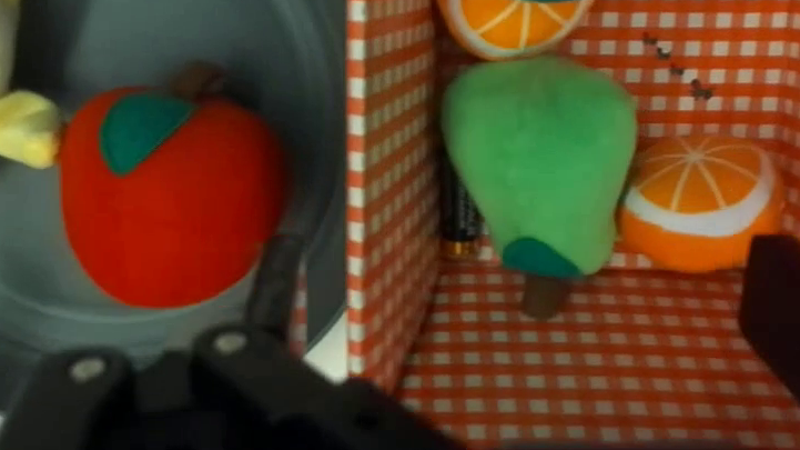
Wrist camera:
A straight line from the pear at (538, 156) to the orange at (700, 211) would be 2.4 inches long.
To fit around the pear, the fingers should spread 2.4 inches.
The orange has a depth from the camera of 10.9 inches.
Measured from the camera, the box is 10.1 inches away.
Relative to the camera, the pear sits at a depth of 10.5 inches.
